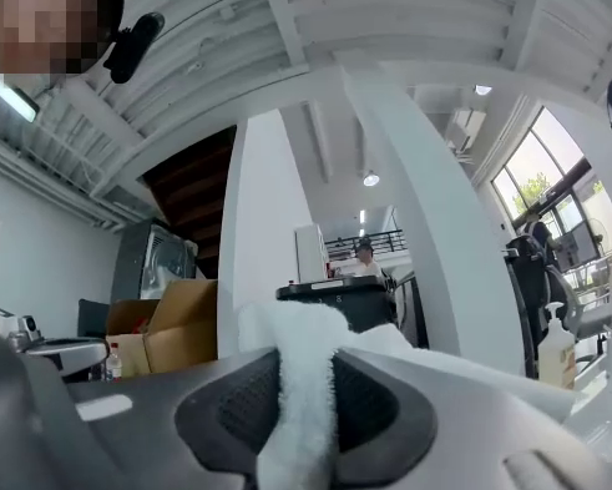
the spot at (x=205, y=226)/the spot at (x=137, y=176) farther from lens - the spot at (x=205, y=226)
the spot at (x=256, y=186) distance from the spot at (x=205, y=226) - 4.4 ft
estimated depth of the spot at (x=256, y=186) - 4.2 ft
